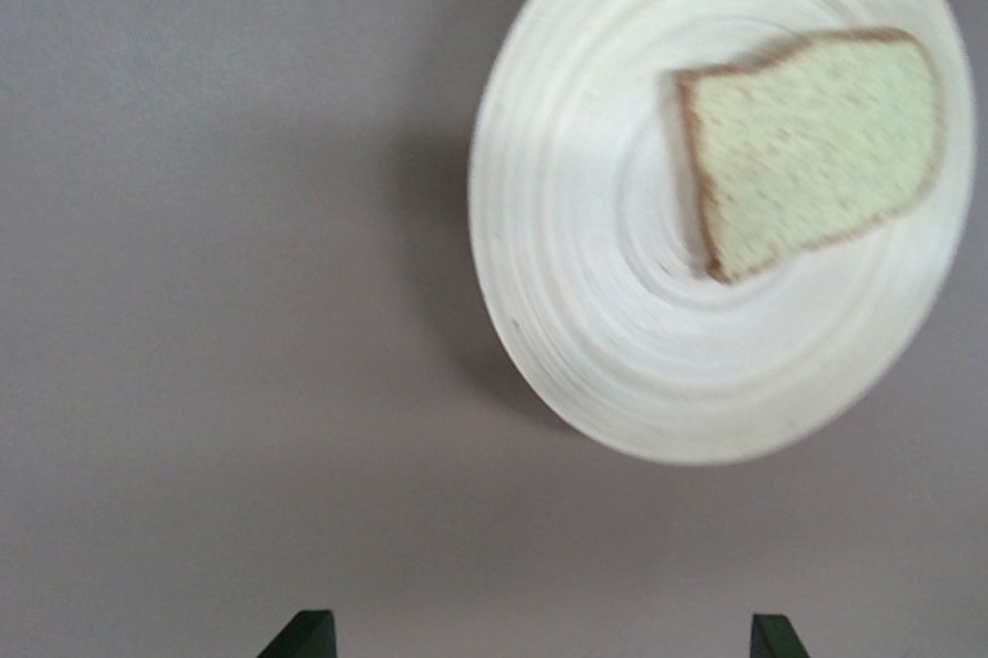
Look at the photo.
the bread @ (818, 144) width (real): 0.147 metres
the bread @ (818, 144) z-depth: 0.393 metres
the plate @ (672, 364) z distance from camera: 0.433 metres
